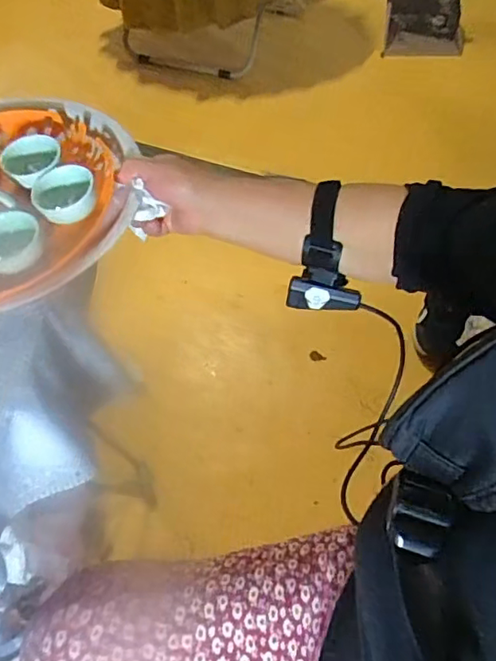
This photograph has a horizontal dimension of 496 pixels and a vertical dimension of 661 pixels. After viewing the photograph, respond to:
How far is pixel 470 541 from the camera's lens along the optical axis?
262mm

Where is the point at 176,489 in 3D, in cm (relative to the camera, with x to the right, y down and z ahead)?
(-12.6, 28.0, 100.2)

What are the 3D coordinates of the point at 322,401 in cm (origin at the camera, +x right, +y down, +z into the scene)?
(15.2, 14.1, 110.6)

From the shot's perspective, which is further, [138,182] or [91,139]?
[91,139]

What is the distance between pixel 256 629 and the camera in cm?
46.3

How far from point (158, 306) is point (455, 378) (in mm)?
1070

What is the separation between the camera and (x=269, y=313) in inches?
47.31

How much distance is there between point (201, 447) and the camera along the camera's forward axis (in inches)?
41.06

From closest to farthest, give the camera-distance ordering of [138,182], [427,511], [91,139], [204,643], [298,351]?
[427,511], [204,643], [138,182], [91,139], [298,351]

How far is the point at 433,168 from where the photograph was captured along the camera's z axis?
1835 mm

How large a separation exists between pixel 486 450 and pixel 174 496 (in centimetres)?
82.5

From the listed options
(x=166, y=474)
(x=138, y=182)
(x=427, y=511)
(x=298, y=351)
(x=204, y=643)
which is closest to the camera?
(x=427, y=511)

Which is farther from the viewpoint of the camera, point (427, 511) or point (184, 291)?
point (184, 291)

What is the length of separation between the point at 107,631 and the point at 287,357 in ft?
2.44

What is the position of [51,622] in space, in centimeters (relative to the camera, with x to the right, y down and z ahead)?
(-16.4, 24.3, 48.4)

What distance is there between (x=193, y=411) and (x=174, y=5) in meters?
1.21

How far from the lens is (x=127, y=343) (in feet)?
4.04

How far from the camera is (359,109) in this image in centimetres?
176.6

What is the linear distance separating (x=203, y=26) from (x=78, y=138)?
1.26 meters

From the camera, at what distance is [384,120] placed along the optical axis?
70.82 inches

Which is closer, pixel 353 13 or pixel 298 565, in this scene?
pixel 298 565

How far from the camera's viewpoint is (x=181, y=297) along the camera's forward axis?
127.0 centimetres

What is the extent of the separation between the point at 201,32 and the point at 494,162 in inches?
41.12
